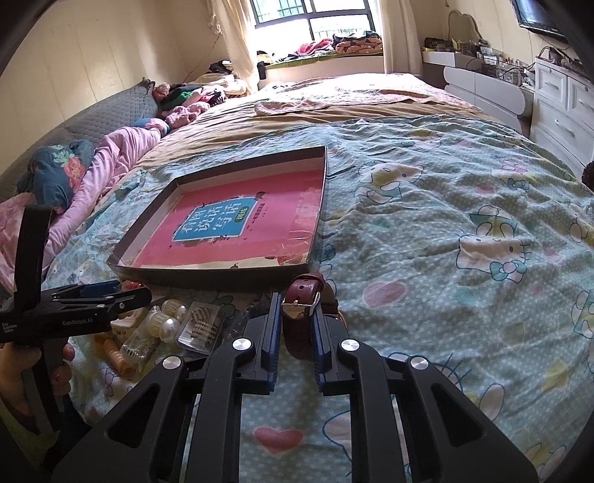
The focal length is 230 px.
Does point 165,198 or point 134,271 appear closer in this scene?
point 134,271

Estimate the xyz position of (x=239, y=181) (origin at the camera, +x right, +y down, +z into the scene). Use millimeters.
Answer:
(-97, -111, 380)

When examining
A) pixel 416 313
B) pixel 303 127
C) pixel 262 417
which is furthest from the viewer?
pixel 303 127

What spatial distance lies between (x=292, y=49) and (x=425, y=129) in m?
2.89

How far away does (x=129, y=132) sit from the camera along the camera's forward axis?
864mm

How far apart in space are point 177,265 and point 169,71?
2.94 meters

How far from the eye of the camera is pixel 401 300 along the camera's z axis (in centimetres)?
16.4

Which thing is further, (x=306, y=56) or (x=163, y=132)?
(x=306, y=56)

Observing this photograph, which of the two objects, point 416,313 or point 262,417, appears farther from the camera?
point 416,313

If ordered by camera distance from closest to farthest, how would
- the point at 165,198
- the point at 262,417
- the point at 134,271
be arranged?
the point at 262,417, the point at 134,271, the point at 165,198

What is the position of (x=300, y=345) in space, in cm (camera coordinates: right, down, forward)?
(0.3, 5.2, 11.0)

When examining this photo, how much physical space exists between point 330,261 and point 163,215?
325mm

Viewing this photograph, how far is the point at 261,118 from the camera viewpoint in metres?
0.71

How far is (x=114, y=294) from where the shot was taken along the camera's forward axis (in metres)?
0.15

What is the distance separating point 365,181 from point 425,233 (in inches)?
4.09

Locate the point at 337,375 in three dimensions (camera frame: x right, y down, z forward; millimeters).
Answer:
(14, 42, 63)

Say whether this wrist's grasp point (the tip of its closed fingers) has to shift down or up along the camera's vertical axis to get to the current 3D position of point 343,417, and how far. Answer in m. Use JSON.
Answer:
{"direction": "down", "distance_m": 0.076}

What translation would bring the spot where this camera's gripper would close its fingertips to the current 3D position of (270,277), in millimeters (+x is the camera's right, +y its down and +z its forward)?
(-21, -10, 52)

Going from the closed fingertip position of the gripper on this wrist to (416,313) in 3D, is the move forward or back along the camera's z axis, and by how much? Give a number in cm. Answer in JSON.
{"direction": "forward", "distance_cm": 2.3}

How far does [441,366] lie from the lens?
11.8 centimetres

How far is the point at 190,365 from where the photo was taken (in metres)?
0.07

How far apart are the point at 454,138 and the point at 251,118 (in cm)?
69.3

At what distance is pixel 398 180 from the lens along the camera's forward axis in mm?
269

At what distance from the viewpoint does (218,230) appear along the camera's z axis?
286mm

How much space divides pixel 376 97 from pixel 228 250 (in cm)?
74.1

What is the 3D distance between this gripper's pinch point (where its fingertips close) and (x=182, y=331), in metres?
0.11

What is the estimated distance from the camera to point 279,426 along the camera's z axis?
0.382 feet
